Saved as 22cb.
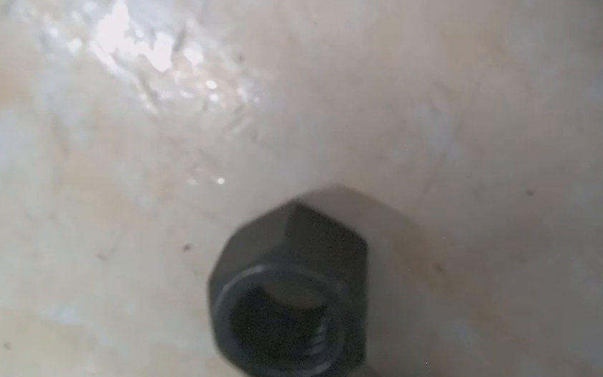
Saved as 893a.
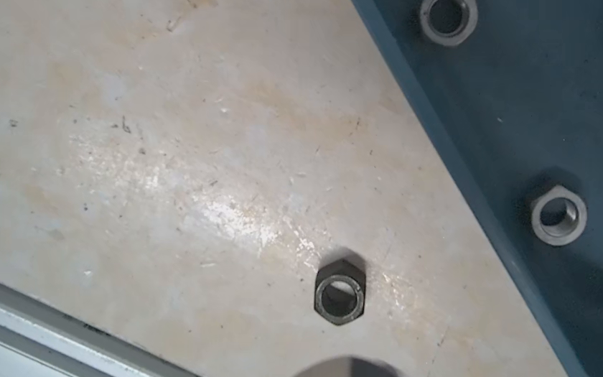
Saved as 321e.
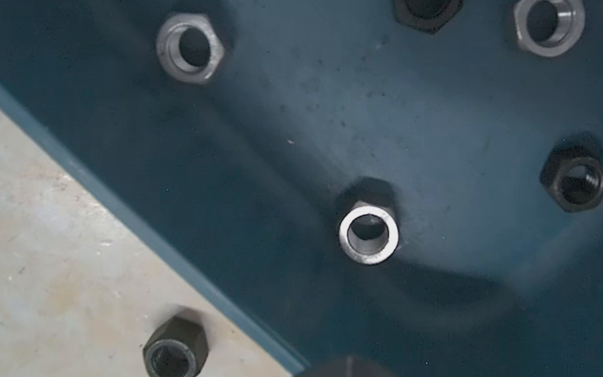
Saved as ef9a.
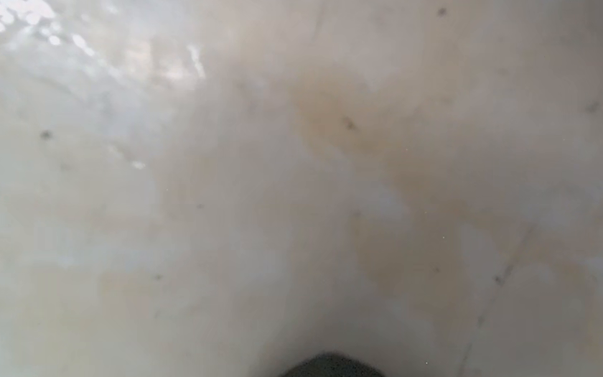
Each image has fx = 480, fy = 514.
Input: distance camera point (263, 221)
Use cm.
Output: around 7.7 centimeters
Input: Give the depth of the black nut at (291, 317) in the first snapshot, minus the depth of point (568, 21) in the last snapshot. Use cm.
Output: 2.7 centimeters
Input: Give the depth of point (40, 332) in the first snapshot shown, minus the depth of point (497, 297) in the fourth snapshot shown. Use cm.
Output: 2.3 centimeters
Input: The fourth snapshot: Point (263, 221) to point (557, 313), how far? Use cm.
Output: around 5.3 centimeters
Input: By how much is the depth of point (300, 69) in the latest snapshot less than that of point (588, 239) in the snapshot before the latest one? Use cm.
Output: 12.5 centimeters
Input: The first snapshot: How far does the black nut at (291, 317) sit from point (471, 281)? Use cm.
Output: around 3.1 centimeters
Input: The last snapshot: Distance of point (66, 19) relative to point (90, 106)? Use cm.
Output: around 1.1 centimeters
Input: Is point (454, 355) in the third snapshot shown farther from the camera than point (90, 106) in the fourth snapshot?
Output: yes
